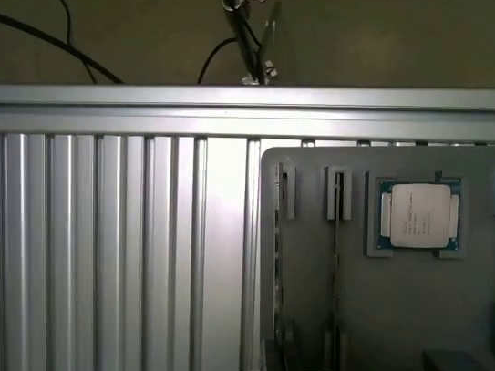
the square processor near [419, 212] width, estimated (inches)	2
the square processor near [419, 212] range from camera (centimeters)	23
